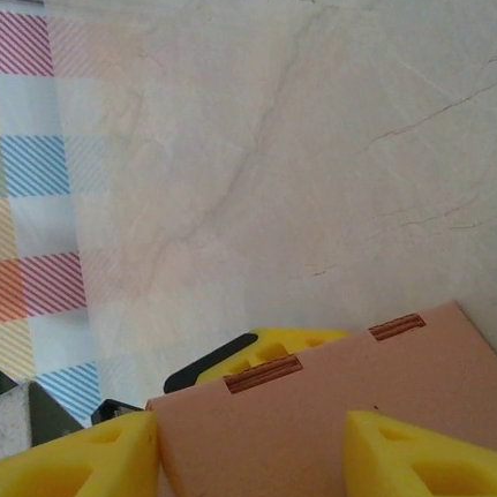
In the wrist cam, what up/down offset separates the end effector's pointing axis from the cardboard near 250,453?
down: 0.8 cm
